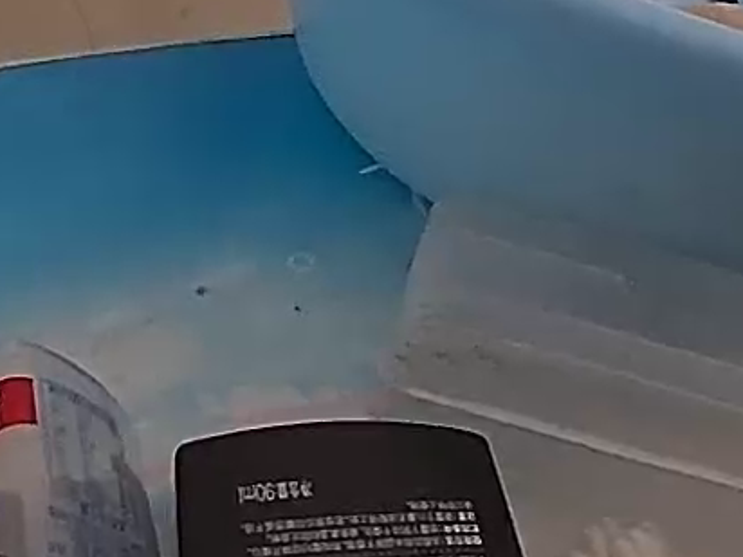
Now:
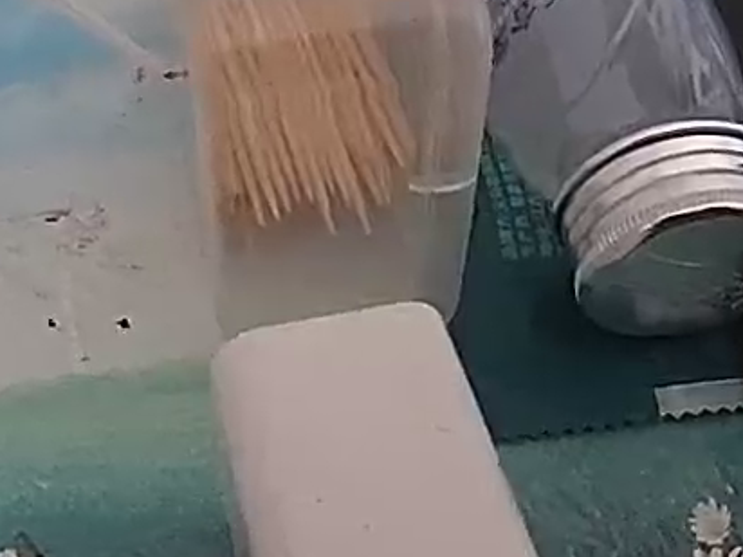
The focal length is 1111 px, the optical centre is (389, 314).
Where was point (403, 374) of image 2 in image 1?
out of view
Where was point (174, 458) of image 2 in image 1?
out of view
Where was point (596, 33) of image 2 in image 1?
out of view
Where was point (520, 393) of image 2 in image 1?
out of view
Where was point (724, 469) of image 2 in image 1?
out of view
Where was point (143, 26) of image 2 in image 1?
out of view
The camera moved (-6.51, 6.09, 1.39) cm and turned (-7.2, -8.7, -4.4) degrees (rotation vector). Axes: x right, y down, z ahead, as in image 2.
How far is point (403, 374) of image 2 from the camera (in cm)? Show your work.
Match in image 1: out of view, so can't triangulate
Depth ≈ 11.0 cm
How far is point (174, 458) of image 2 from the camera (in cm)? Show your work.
Match in image 1: out of view, so can't triangulate
Depth ≈ 14.3 cm
